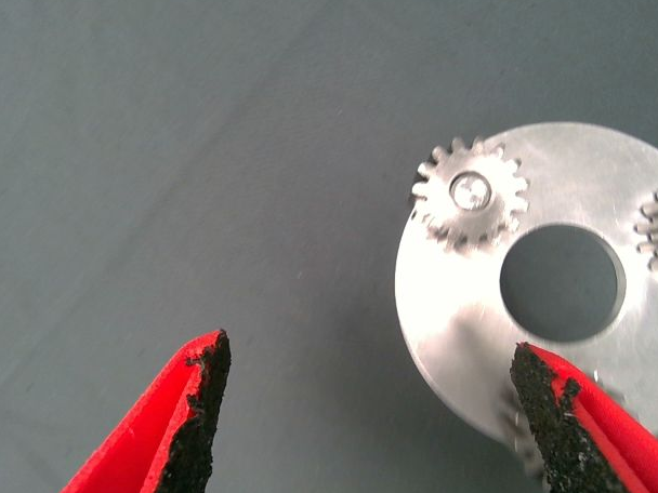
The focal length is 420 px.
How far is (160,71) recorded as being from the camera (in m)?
0.203

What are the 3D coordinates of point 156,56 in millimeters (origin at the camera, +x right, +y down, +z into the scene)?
(-84, -92, 204)

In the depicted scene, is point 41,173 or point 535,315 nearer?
point 535,315

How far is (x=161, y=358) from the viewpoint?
190 mm

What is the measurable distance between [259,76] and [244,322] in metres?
0.114

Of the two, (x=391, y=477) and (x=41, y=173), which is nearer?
(x=391, y=477)

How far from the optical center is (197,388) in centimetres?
7.4

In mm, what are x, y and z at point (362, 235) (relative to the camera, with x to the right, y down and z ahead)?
(14, -5, 184)

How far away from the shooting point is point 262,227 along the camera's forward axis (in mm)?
190

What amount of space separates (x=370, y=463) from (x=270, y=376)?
0.056 meters

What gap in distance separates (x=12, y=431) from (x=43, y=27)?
19.9 cm

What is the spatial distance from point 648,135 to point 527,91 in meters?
0.053

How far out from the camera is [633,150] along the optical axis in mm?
164

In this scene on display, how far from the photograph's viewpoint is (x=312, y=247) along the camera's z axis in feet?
0.612

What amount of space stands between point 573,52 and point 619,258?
92mm

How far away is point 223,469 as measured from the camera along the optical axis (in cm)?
18.2

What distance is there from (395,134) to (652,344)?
0.133m

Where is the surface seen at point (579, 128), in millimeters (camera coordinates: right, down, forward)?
(100, -48, 167)

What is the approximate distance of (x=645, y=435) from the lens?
0.066 m

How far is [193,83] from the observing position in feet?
0.657

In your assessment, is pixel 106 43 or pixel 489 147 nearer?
pixel 489 147
